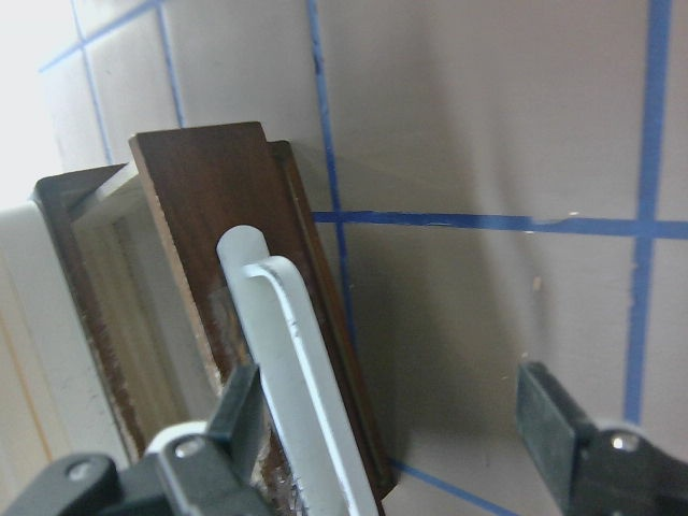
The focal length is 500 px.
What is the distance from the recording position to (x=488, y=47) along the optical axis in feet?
0.982

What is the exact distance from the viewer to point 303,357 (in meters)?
0.251

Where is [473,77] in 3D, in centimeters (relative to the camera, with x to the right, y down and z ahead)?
(7.5, -11.0, 31.2)

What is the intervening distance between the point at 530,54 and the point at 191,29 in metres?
0.355

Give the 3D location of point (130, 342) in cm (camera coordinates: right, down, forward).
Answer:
(-14.9, 5.8, 33.8)

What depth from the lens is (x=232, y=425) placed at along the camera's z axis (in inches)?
4.50

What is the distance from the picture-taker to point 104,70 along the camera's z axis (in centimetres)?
66.1

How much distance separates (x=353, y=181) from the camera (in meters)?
0.408

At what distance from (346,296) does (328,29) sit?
220 mm

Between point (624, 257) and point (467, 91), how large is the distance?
0.447ft

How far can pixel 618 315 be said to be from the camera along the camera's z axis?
294 millimetres

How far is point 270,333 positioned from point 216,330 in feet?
0.094

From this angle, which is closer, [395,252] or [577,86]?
[577,86]

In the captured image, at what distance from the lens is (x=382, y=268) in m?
0.415

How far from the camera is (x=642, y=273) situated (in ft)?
0.911

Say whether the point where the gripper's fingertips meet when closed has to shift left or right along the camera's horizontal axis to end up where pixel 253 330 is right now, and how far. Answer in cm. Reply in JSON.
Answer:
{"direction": "left", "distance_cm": 6.4}

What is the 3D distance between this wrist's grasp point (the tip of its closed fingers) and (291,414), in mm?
128

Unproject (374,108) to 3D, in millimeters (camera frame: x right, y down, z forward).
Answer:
(16, -109, 372)

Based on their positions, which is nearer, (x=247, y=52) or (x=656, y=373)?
(x=656, y=373)

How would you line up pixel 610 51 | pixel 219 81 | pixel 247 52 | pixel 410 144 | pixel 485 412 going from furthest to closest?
pixel 219 81, pixel 247 52, pixel 485 412, pixel 410 144, pixel 610 51

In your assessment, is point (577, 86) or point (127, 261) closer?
point (577, 86)

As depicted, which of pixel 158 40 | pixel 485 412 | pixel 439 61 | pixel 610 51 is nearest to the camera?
pixel 610 51

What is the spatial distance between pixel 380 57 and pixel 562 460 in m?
0.305

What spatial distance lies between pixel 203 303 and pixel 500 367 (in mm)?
219

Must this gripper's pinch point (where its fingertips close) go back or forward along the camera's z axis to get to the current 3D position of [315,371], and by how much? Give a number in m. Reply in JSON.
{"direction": "forward", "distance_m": 0.093}

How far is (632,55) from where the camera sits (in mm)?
250

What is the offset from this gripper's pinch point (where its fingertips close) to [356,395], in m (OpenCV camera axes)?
(-0.008, 0.086, 0.293)
